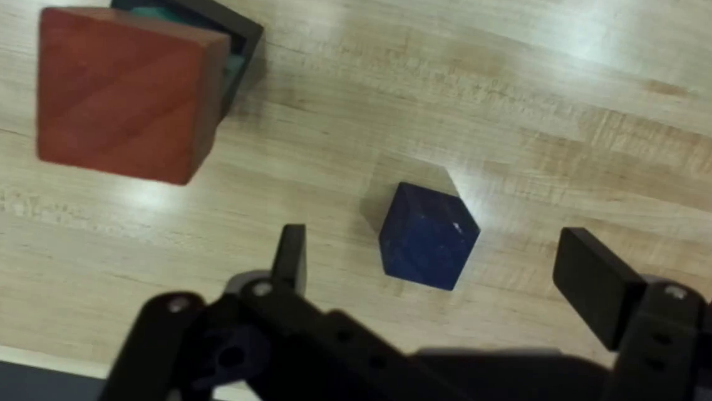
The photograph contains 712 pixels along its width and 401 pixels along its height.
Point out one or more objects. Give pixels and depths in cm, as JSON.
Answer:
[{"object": "red cube", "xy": [118, 98], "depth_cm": 14.7}, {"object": "dark blue cube", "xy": [426, 240], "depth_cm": 29.8}]

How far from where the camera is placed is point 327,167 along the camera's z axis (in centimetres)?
33.1

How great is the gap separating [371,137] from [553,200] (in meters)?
0.15

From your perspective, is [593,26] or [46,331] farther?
[46,331]

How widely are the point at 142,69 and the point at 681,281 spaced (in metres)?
0.42

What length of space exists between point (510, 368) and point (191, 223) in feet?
0.98

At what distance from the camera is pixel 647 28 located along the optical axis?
0.972ft

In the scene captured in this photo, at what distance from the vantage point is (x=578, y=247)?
0.480ft

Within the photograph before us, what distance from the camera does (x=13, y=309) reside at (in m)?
0.38

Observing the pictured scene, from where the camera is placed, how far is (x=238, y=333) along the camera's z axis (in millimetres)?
110

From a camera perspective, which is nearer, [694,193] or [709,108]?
[709,108]

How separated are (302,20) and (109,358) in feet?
1.08

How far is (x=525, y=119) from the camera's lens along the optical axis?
32.0 cm

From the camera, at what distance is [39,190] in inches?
13.13

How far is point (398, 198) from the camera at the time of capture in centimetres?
32.8

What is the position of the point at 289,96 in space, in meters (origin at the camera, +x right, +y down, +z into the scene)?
(-0.045, -0.071, 0.309)

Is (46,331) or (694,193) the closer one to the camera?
(694,193)

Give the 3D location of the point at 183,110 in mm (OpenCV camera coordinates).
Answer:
(-57, -30, 150)
